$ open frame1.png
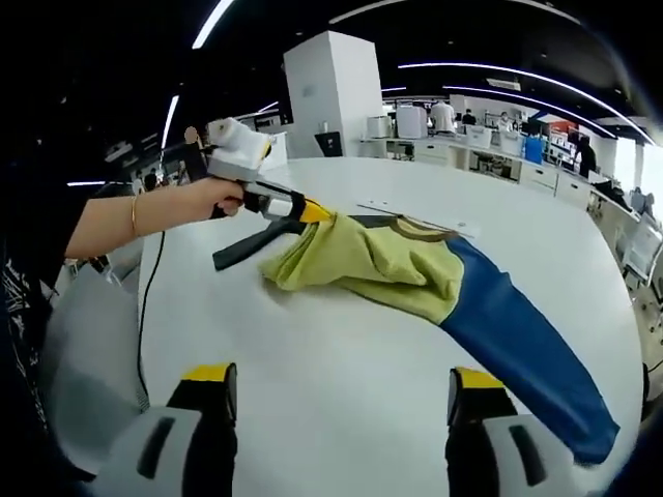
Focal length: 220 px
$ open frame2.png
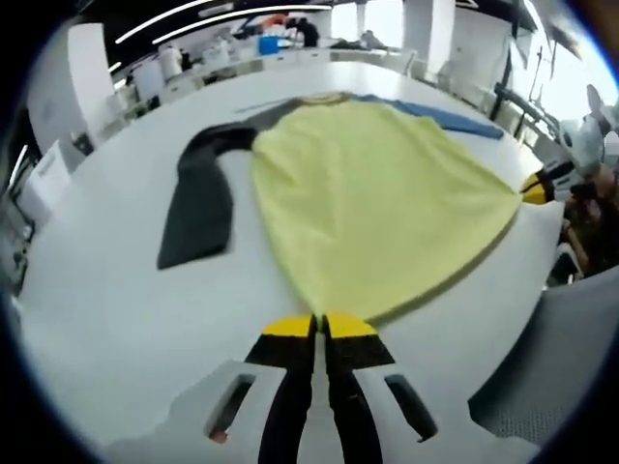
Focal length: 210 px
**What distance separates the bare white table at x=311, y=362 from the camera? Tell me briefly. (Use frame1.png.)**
I'd say 21.0 cm.

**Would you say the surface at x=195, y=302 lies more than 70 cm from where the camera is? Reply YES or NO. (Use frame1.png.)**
NO

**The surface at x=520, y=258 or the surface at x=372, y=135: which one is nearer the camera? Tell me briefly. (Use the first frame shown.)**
Pretty sure it's the surface at x=520, y=258.

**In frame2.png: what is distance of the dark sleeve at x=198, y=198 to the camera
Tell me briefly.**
20.6 cm or so.

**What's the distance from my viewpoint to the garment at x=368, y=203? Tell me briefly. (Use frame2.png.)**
19.4 cm.

